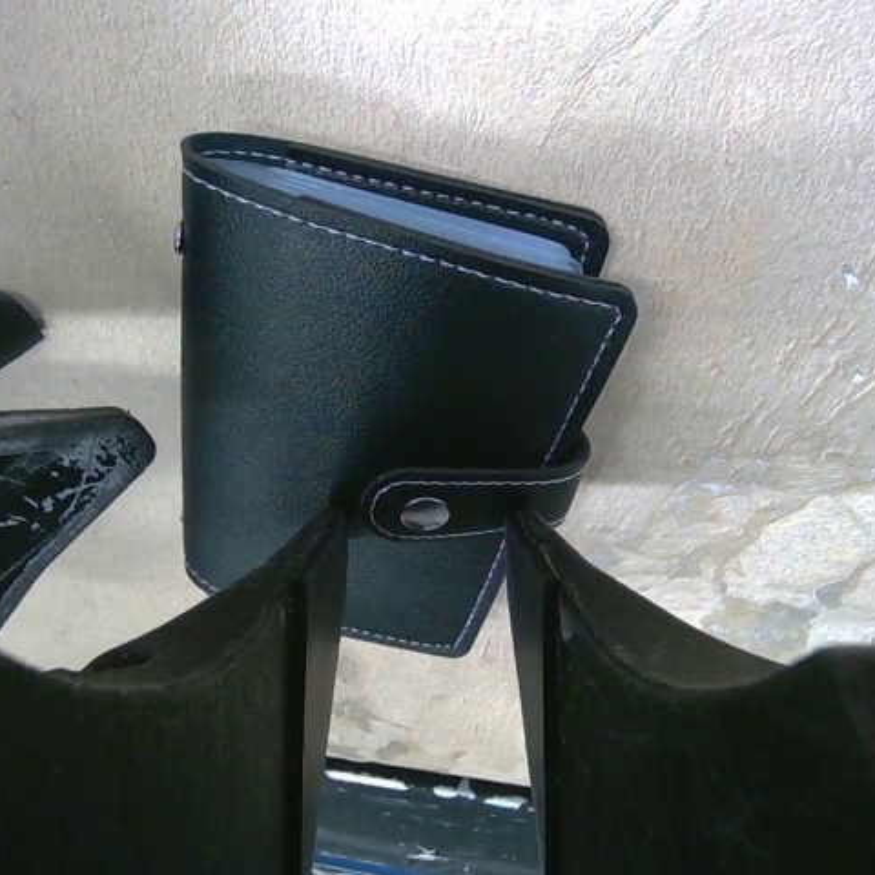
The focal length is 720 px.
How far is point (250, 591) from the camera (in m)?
0.098
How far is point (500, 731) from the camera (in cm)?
21.9
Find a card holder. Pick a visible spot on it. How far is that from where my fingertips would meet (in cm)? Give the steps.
Where the fingertips would meet: at (425, 523), depth ≈ 15.0 cm
Card holder: at (392, 372), depth ≈ 12.7 cm
Ahead = object depth - fingertip depth = 12.7 - 15.0 = -2.3 cm
Right of the fingertips ≈ -0.6 cm
Down from the fingertips ≈ -2.9 cm
Total distance = sqrt(ahead^2 + right^2 + down^2) = sqrt((-2.3)^2 + (-0.6)^2 + (-2.9)^2) = 3.7 cm
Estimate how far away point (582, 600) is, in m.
0.093
